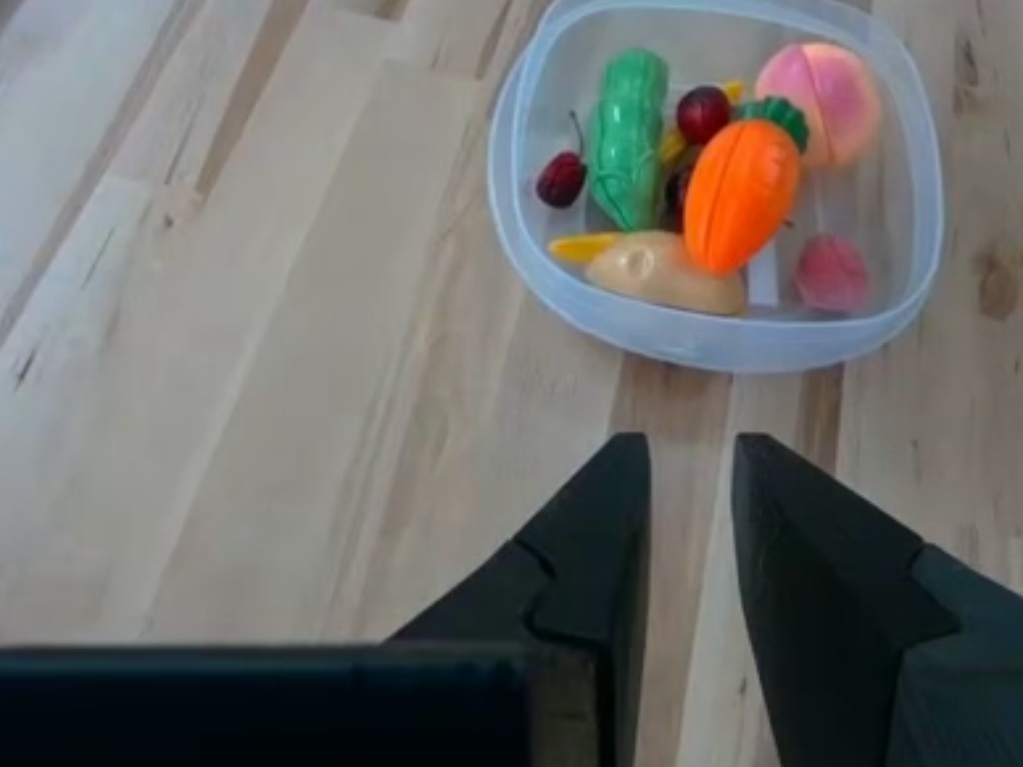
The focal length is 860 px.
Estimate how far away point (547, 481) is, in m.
0.307
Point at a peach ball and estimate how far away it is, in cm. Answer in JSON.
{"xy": [829, 98], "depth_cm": 33.8}
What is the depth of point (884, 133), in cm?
35.8
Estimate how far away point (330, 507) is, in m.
0.293
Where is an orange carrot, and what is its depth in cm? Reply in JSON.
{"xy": [739, 196], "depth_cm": 30.4}
